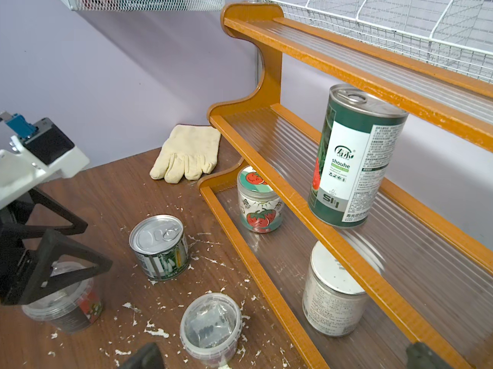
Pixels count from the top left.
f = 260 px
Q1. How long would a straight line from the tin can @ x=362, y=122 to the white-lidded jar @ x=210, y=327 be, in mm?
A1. 259 mm

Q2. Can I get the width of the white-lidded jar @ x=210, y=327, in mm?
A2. 70 mm

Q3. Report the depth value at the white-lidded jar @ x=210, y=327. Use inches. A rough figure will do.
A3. 12 in

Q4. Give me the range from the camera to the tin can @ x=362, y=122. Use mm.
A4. 211 mm

